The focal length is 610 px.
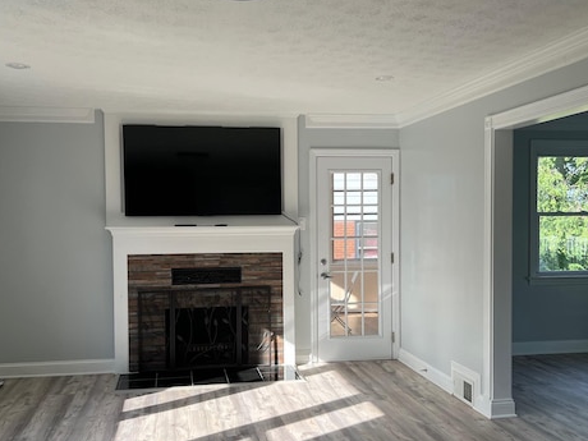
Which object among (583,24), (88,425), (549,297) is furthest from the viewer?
(549,297)

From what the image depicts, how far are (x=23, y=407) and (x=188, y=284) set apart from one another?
5.73ft

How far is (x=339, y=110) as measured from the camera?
5855 mm

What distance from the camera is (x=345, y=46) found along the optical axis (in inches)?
145

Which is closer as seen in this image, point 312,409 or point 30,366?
point 312,409

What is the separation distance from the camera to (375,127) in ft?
20.2

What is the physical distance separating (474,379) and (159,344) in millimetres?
2838

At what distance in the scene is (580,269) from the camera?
6.65m

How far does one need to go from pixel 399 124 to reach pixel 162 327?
3.05 metres

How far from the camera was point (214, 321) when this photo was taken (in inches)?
227

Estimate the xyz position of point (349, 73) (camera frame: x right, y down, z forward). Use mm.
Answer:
(391, -1034, 4372)

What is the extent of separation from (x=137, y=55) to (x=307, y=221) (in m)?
2.69

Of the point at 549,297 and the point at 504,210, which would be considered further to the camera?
the point at 549,297

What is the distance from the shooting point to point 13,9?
117 inches

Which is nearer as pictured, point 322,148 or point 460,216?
point 460,216

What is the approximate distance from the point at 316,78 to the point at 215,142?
159cm

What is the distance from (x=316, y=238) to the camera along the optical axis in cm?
605

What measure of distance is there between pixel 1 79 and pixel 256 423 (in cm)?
309

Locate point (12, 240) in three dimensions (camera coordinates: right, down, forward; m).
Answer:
(-2.56, 0.19, 5.49)

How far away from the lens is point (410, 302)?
19.5 feet

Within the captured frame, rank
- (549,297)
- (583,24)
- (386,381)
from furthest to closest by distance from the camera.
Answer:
(549,297)
(386,381)
(583,24)

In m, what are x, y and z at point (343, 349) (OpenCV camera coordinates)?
(0.50, 1.30, 6.11)

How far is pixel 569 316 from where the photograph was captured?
655cm
